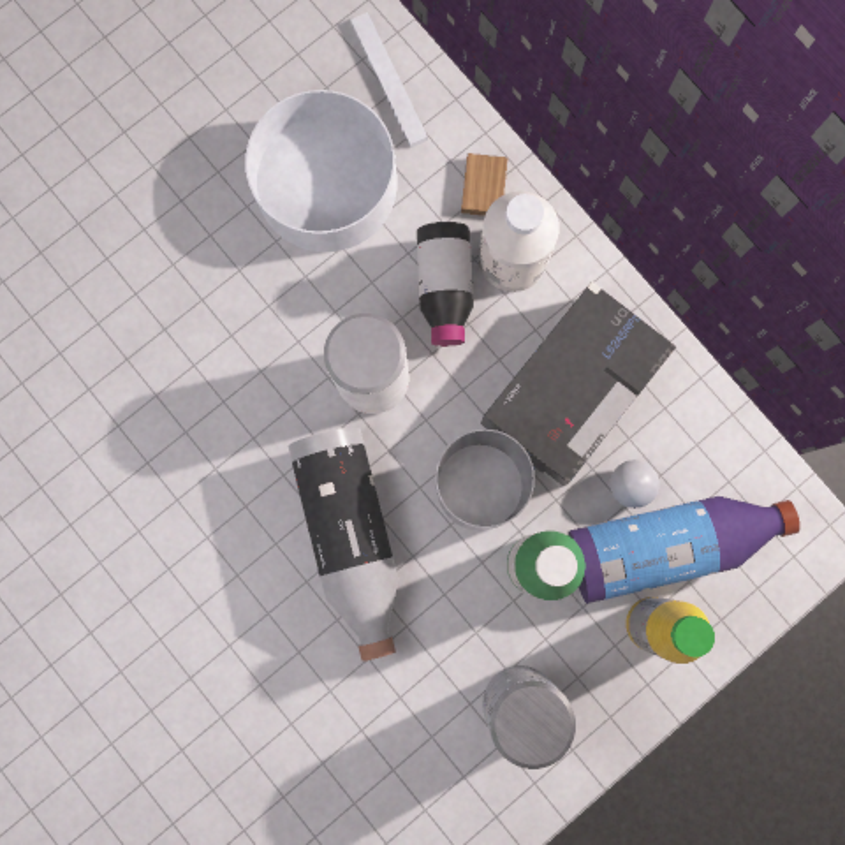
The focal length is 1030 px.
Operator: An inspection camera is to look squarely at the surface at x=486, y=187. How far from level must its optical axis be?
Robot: 90 deg.
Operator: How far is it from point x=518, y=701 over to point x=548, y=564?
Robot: 11.0 centimeters.
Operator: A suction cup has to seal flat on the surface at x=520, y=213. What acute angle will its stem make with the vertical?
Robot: 1 deg.
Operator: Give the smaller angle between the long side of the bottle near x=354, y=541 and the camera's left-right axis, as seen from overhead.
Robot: 75 deg.
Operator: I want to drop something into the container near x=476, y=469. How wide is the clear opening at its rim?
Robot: 7.7 centimeters.
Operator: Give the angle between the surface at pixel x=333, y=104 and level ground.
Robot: 90 deg.
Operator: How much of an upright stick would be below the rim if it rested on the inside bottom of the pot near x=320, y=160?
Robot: 4.9 centimeters.
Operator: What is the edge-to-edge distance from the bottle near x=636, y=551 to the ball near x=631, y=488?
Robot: 0.6 centimeters.
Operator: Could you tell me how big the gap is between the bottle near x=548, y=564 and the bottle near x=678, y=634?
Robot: 6.3 centimeters.
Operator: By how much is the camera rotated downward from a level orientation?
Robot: 82 deg.
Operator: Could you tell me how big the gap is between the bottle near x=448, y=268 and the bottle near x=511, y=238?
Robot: 0.8 centimeters.
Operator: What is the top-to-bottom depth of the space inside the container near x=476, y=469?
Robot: 9.8 centimeters.
